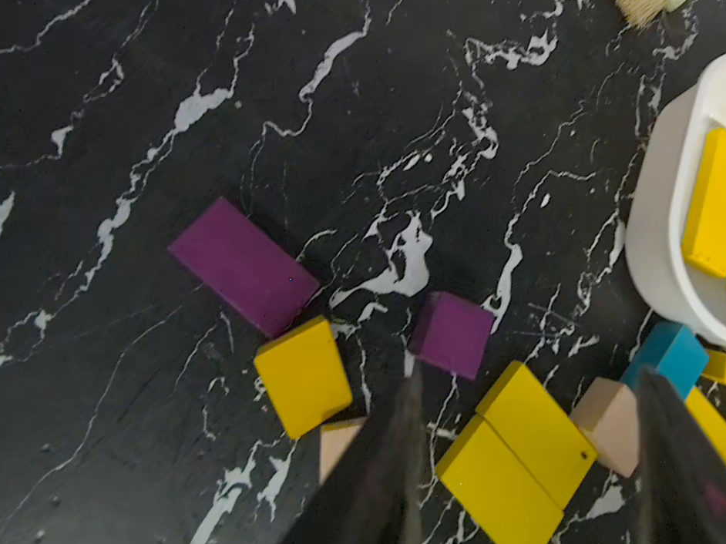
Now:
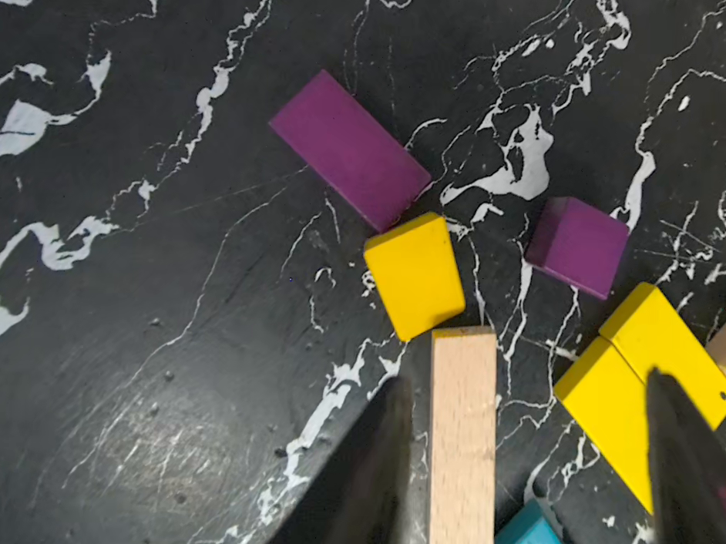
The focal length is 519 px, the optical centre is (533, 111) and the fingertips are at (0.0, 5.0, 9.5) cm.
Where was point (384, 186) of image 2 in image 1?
[276, 295]
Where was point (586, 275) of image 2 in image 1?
[457, 361]
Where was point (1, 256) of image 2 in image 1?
out of view
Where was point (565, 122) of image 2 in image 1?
[442, 224]
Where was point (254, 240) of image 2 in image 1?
[149, 357]
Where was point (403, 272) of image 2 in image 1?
[293, 374]
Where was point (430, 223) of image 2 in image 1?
[318, 326]
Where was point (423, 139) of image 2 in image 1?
[314, 249]
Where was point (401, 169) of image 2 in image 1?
[292, 279]
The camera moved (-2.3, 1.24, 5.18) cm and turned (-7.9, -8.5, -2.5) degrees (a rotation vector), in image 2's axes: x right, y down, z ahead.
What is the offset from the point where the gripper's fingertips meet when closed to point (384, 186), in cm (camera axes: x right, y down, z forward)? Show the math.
In image 1: (276, 295)
Lens distortion: small
Corrected for the turn = (276, 295) rotated by (7.9, 8.5, 2.5) degrees = (368, 201)
Shift in x = 368 - 384 = -16 px
Pixels from centre = 368 - 533 = -165 px
Depth = (focal length * move right - pixels from centre * move ahead) / shift = (519 * (-2.3) - (-165) * 5.18) / (-16) = (-1193.7 - (-854.7)) / (-16) = -339 / (-16) = 21.2 cm
Right of the camera ≈ -6.1 cm
Down from the camera ≈ 2.8 cm
From the fingertips = (right, down, depth) - fingertips = (-6.1, 2.8, 21.2) - (0.0, 5.0, 9.5) = (-6.1, -2.2, 11.7) cm
Between the fingers? no
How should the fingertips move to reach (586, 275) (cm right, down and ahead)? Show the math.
In image 1: (457, 361)
Lens distortion: small
Corrected for the turn = (457, 361) rotated by (7.9, 8.5, 2.5) degrees = (528, 274)
Shift in x = 528 - 586 = -58 px
Pixels from centre = 528 - 533 = -5 px
Depth = (focal length * move right - pixels from centre * move ahead) / shift = (519 * (-2.3) - (-5) * 5.18) / (-58) = (-1193.7 - (-25.9)) / (-58) = -1167.8 / (-58) = 20.1 cm
Right of the camera ≈ 2.0 cm
Down from the camera ≈ 5.9 cm
From the fingertips = (right, down, depth) - fingertips = (2.0, 5.9, 20.1) - (0.0, 5.0, 9.5) = (2.0, 0.9, 10.6) cm
Between the fingers? no
